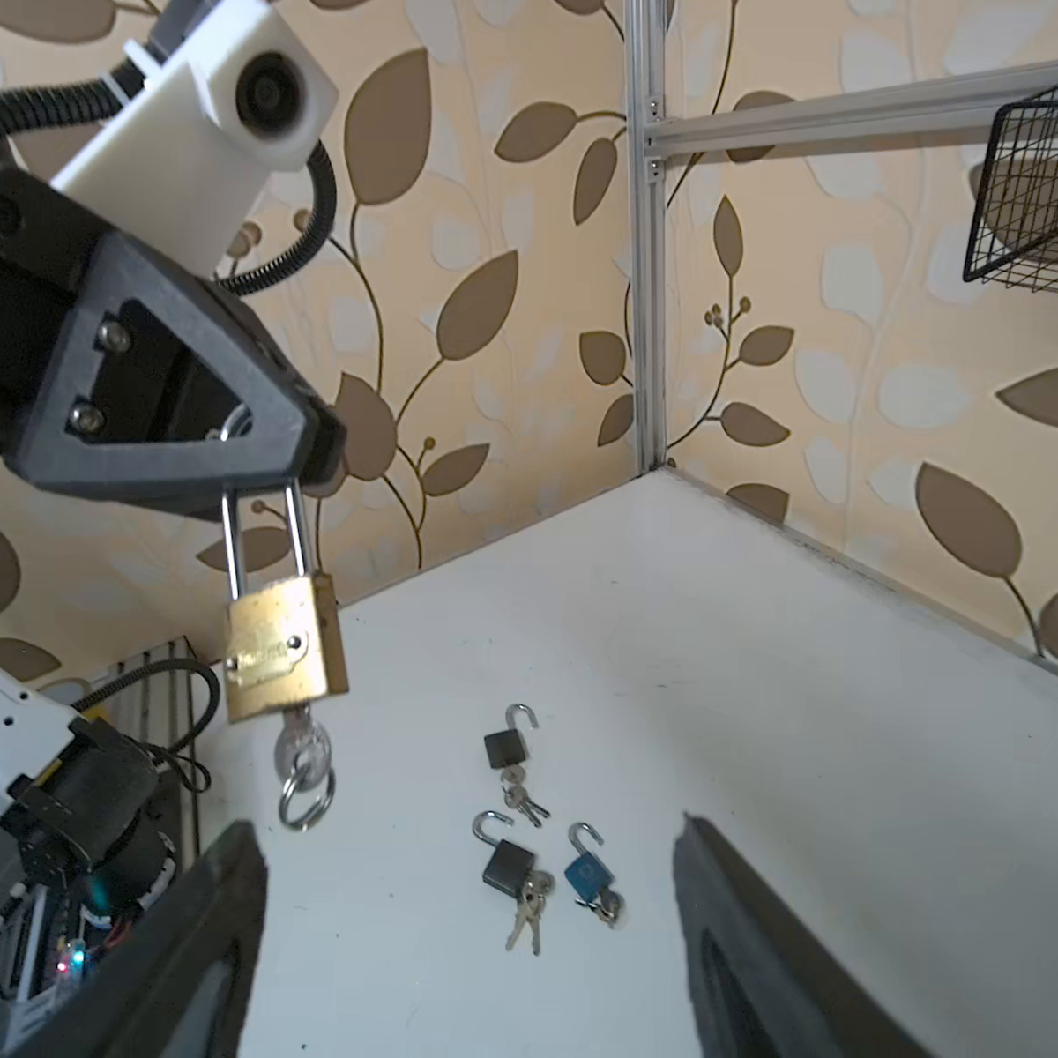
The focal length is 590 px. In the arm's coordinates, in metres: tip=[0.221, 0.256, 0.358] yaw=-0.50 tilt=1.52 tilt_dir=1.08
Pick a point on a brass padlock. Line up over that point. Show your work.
Brass padlock: at (284, 646)
Spot straight below the gripper: below the picture
Gap right in the picture ≈ -0.039 m
Gap up in the picture ≈ 0.042 m
Picture right, in the arm's axes = (cos(yaw), sin(yaw)) = (cos(-0.50), sin(-0.50)) = (0.878, -0.479)
Picture up, in the arm's axes = (-sin(yaw), cos(yaw)) = (0.479, 0.878)
Move = gap right · picture right + gap up · picture up = -0.039 · (0.878, -0.479) + 0.042 · (0.479, 0.878) = (-0.014, 0.056) m
New position = tip + move = (0.221, 0.256) + (-0.014, 0.056) = (0.207, 0.312) m
Length of the move = √((-0.014)² + 0.056²) = 0.058 m
Already lined up (within 0.02 m)? 0.058 ≥ 0.02, so no
